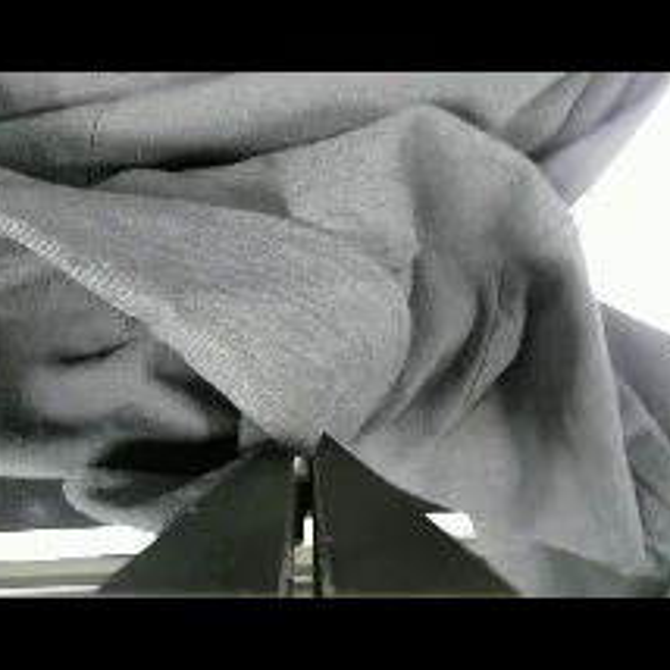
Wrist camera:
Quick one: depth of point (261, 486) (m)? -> 0.130 m.
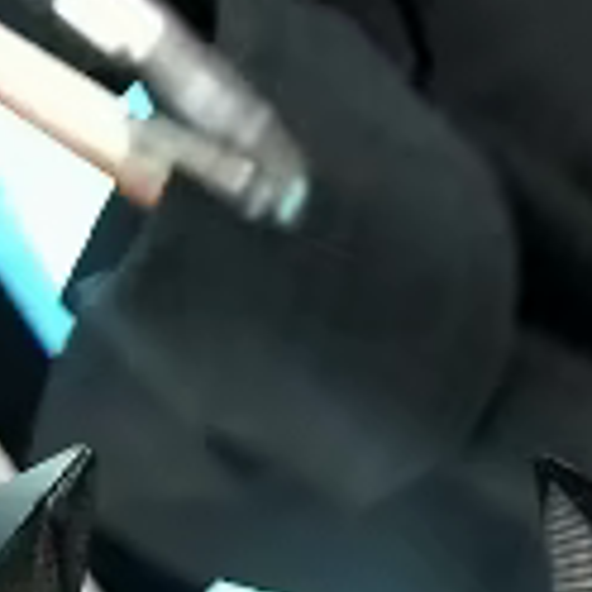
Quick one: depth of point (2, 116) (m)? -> 0.397 m.
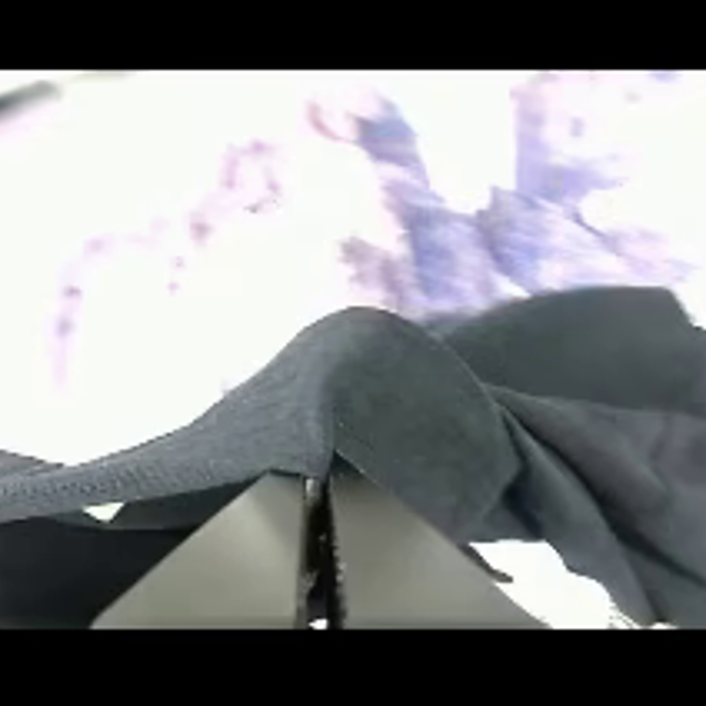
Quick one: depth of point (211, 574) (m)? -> 0.105 m.
